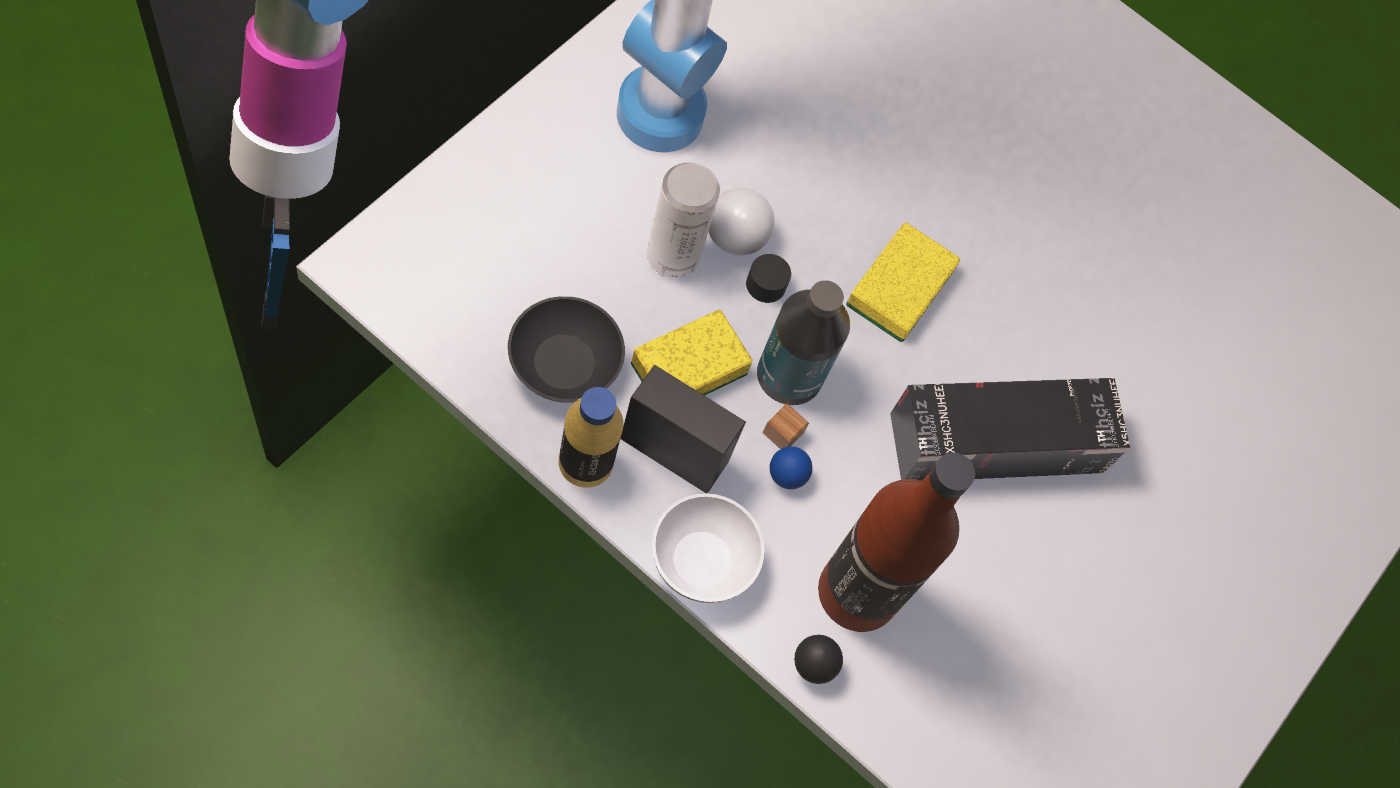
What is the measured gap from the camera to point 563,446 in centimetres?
138.0

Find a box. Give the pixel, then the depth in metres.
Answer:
[681,428], 1.357 metres

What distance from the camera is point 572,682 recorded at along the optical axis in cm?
206.8

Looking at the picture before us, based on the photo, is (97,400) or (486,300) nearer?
(486,300)

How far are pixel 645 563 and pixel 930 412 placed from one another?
0.967ft

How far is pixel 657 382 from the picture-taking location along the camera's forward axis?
1371 mm

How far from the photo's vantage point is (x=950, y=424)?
1.429m

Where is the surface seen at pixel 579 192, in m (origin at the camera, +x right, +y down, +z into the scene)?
(-0.120, -0.200, 1.552)

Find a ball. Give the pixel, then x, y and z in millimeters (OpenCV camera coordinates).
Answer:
(818, 659), at (102, 229, 1347)

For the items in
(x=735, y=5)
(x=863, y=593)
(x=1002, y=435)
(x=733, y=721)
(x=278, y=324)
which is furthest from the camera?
(x=733, y=721)

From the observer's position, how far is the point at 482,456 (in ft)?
7.151

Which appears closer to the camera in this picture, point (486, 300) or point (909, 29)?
point (486, 300)

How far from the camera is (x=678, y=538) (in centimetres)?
141.1

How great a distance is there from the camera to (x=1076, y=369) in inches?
61.08

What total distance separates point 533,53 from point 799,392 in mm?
652

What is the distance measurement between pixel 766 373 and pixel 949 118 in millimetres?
389

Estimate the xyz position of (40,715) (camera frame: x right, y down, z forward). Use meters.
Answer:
(-0.825, 0.402, 1.953)

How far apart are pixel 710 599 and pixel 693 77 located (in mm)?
494

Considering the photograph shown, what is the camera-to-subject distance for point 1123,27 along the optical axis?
1741 millimetres
